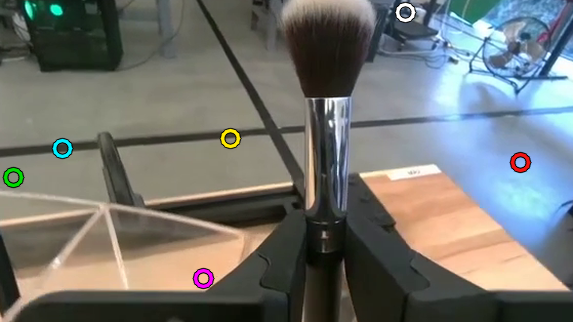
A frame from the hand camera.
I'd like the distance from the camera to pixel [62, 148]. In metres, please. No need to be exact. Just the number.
1.6
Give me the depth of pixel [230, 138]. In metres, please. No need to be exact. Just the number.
1.8
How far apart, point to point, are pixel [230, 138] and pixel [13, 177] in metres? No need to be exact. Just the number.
1.0
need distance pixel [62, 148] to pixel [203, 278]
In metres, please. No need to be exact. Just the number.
1.7
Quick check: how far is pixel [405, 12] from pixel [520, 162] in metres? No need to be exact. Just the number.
2.5
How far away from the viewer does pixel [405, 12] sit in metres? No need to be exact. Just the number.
3.8
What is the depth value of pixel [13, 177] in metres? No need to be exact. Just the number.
1.4
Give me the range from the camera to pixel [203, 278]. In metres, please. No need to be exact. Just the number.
0.2
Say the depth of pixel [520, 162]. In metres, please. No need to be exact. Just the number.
2.1
